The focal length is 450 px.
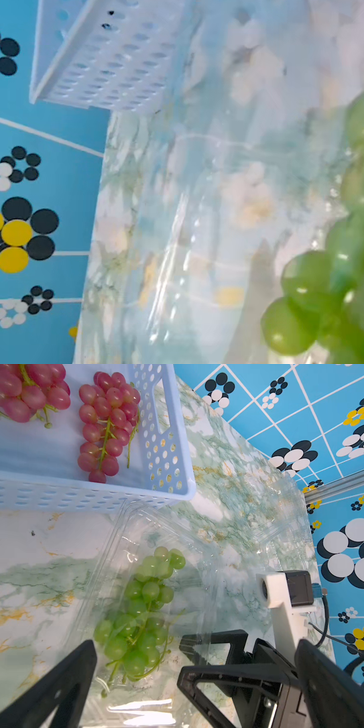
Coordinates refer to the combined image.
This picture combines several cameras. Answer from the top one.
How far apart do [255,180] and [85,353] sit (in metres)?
0.32

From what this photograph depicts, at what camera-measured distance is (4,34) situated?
539 millimetres

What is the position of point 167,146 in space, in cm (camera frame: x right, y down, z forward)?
(-0.6, -2.3, 33.8)

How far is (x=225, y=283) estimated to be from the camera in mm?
239

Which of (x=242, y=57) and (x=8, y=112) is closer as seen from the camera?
(x=242, y=57)

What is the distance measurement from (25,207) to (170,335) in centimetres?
32.3

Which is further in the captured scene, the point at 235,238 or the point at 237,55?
the point at 237,55

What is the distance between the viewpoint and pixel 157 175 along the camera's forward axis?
349 mm

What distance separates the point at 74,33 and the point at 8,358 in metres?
0.43

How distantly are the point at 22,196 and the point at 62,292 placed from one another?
0.371ft

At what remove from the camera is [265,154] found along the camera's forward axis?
0.22 metres

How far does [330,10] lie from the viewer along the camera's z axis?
0.19 m

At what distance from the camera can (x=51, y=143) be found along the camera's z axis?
56.7cm

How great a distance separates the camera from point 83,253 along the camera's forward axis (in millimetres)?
588

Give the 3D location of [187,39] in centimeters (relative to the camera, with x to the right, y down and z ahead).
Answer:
(0.6, -6.9, 25.1)

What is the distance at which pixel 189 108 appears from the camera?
0.31 meters

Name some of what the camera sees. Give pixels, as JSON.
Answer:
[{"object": "clear clamshell container", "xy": [236, 165]}]

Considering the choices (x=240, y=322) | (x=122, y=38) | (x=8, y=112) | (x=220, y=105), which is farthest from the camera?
(x=8, y=112)
